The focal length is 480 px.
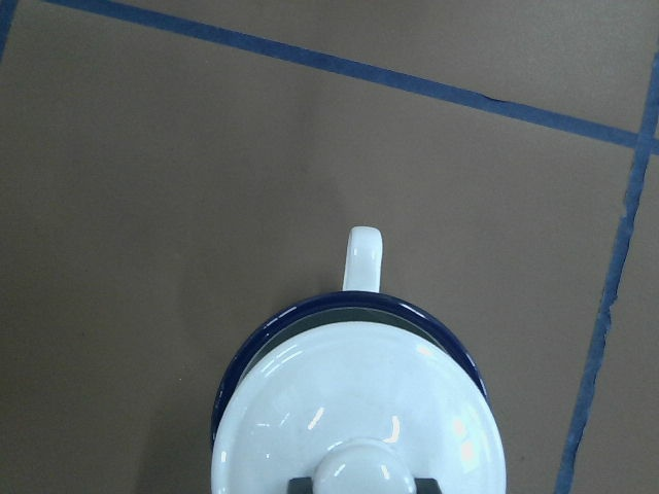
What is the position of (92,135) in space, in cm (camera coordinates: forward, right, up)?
(28.9, -14.4, 6.9)

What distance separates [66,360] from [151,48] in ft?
0.641

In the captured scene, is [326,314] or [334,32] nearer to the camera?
[326,314]

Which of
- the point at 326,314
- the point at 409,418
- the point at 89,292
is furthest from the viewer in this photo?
the point at 89,292

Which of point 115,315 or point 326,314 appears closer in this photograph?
point 326,314

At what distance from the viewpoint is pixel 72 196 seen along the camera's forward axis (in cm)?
28.7

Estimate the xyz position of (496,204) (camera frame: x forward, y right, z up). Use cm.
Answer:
(29.0, 10.1, 2.7)

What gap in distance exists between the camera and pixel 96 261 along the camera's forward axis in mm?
286

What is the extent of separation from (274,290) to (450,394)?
0.516 ft

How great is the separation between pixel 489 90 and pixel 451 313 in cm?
13.8

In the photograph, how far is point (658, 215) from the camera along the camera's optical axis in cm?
29.0

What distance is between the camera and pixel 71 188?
0.944ft

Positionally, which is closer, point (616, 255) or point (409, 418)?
point (409, 418)

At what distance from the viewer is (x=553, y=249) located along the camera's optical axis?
289mm

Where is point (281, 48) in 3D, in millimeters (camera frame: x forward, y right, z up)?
(291, -29, 122)

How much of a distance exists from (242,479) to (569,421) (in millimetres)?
225

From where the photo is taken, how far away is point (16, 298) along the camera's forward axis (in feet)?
0.937

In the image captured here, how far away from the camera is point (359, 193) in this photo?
0.950 ft

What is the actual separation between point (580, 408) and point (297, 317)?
205 millimetres

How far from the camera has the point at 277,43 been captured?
11.48 inches

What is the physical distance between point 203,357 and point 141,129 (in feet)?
0.469

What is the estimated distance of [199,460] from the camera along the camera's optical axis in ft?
0.931

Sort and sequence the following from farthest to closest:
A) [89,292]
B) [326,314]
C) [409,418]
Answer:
[89,292]
[326,314]
[409,418]
